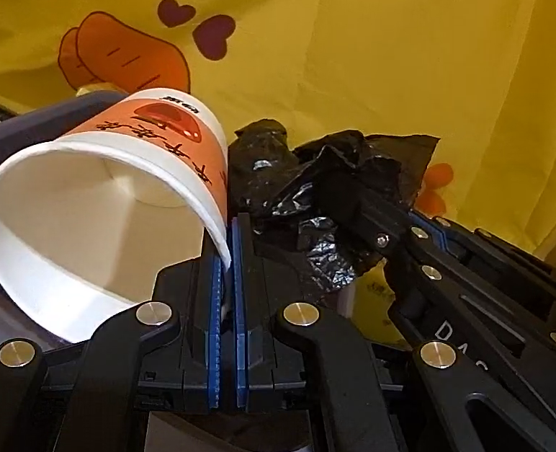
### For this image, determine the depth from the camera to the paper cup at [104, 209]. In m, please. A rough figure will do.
0.15

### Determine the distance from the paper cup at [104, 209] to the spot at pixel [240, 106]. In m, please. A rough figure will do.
0.31

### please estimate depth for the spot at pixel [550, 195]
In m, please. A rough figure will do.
0.36

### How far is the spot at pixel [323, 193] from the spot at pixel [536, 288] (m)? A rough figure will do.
0.09

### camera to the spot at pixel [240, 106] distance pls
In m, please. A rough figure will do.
0.44

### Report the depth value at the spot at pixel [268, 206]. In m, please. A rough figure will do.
0.17

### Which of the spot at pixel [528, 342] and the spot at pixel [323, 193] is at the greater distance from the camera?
spot at pixel [323, 193]

